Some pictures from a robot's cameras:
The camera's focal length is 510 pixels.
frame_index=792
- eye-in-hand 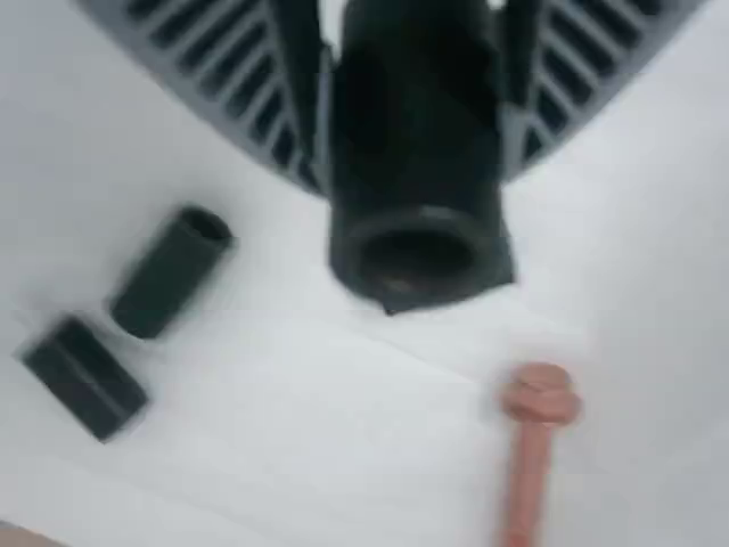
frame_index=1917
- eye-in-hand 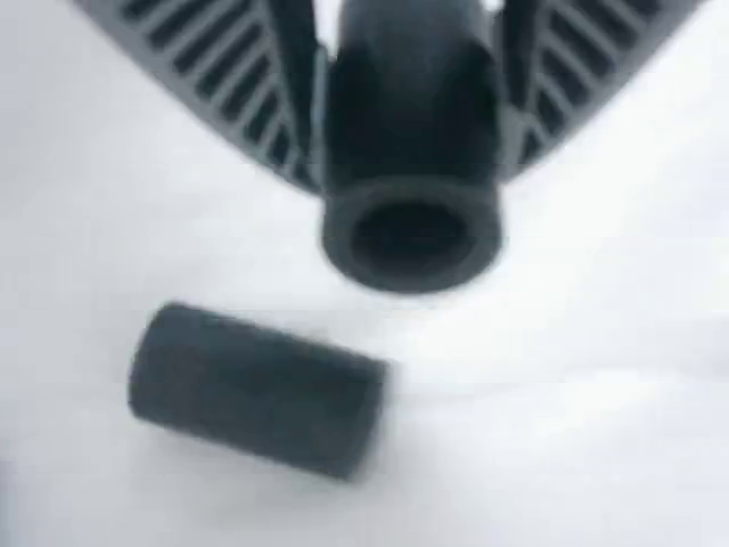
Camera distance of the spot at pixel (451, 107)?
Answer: roughly 10.4 cm
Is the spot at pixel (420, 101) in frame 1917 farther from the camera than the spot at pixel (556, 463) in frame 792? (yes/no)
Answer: no
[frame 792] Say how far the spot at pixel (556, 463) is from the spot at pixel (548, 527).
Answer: roughly 2.6 cm
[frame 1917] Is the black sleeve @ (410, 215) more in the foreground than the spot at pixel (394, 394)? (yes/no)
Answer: yes
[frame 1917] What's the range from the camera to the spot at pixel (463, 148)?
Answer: roughly 10.1 cm
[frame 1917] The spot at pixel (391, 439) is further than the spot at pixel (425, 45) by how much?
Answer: roughly 8.6 cm
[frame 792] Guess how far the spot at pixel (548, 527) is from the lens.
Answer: roughly 21.5 cm
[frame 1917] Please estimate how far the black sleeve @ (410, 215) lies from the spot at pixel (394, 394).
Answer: roughly 9.1 cm
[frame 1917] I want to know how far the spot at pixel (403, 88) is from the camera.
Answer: roughly 10.5 cm
